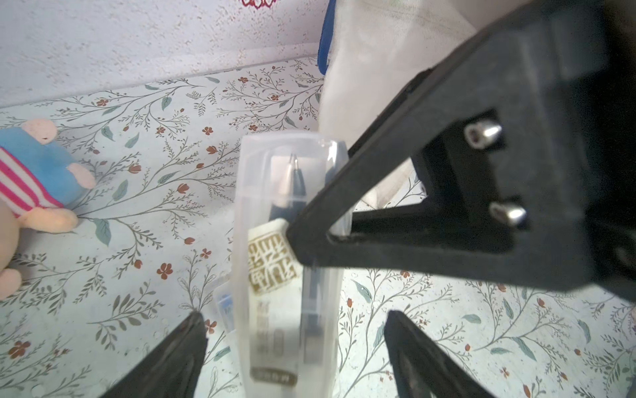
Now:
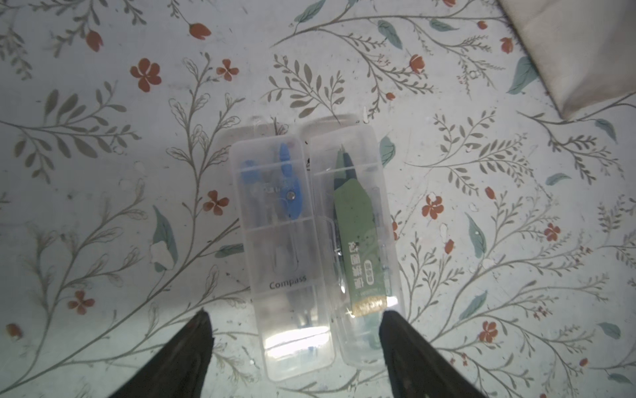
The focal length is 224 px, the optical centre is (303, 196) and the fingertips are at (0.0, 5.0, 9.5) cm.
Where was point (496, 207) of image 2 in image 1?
[367, 270]
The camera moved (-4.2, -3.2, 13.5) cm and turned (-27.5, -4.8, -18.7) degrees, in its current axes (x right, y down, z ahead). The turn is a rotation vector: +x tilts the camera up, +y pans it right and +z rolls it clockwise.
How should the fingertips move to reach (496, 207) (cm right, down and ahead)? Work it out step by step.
Match in image 1: (367, 270)
Lens distortion: small
Corrected for the turn = (367, 270) rotated by (27.5, 4.8, 18.7) degrees = (374, 181)
Parallax in x = 374 - 496 = -122 px
Pixels from centre = 374 - 303 = 71 px
Depth = (focal length · move right - pixels from centre · move ahead) / parallax = (224 · (-4.2) - 71 · 13.5) / (-122) = (-940.8 - 958.5) / (-122) = -1899.3 / (-122) = 15.6 cm
Right of the camera ≈ 13.6 cm
Down from the camera ≈ 0.8 cm
From the fingertips = (right, down, depth) - fingertips = (13.6, 0.8, 15.6) - (0.0, 5.0, 9.5) = (13.6, -4.2, 6.1) cm
Between the fingers? no
